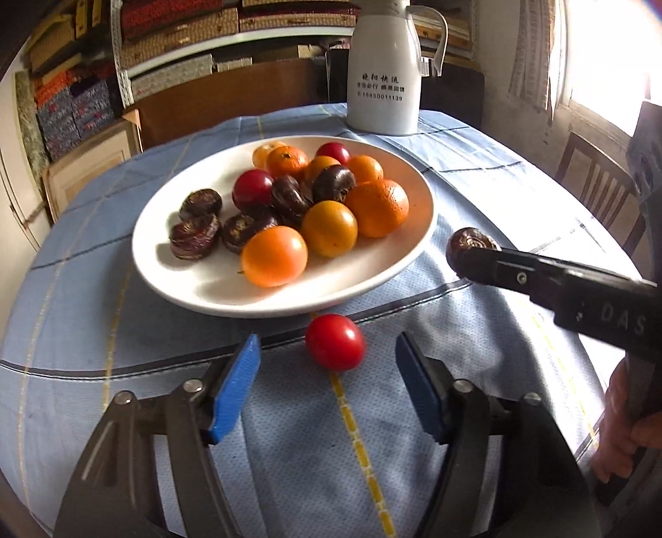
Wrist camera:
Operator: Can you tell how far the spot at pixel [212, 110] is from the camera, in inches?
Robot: 33.9
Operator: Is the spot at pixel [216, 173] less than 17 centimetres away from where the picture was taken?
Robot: Nope
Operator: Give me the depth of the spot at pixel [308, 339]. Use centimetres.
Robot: 12.4
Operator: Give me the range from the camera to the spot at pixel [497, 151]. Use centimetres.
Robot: 35.6
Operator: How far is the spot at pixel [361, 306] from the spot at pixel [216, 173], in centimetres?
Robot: 22.2
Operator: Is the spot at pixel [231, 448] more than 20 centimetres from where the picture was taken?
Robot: Nope
